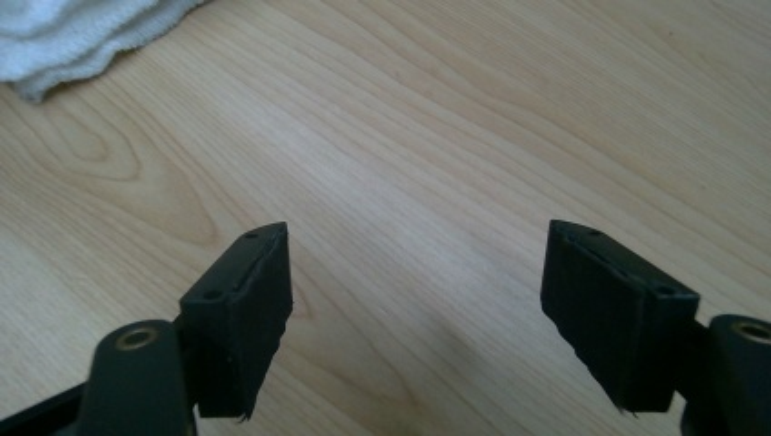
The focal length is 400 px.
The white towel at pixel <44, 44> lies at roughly 14.3 centimeters from the camera.
